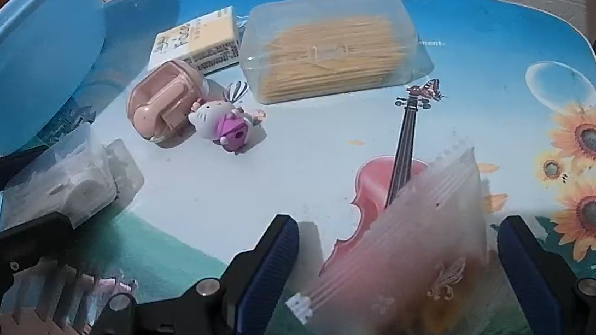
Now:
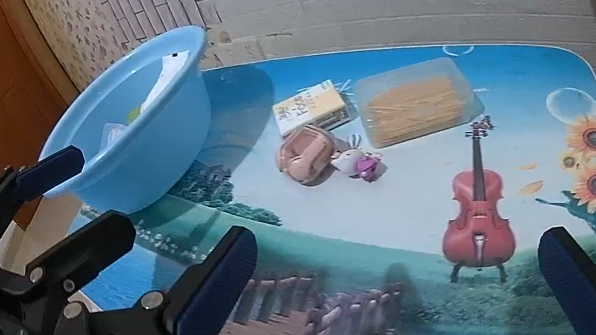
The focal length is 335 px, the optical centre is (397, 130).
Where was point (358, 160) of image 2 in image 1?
[220, 118]
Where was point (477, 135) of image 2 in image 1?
[413, 105]
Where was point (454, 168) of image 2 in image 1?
[366, 151]
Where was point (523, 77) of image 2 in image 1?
[496, 37]
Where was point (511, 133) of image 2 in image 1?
[467, 112]
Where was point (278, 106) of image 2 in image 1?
[161, 35]
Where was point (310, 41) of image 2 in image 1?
out of view
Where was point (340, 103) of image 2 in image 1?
[229, 34]
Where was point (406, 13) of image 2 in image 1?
out of view
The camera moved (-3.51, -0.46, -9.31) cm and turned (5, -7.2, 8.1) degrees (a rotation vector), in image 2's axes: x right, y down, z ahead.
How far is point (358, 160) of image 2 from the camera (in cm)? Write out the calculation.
Match in image 1: (220, 118)
Lens distortion: too large to triangulate
Estimated depth ≈ 24.2 cm
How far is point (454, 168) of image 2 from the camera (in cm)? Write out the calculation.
Match in image 1: (366, 151)
Lens distortion: small
Without the rotation = (366, 151) rotated by (-5, 7.2, -8.1) degrees = (413, 182)
Disparity in x = 413 − 454 = -41 px
Pixels from centre = 413 − 397 = 16 px
Depth = (focal length × move right − pixels from centre × move ahead) ÷ disparity = (335 × (-3.51) − 16 × (-9.31)) ÷ (-41) = (-1175.85 − (-148.96)) ÷ (-41) = -1026.89 ÷ (-41) = 25.0 cm
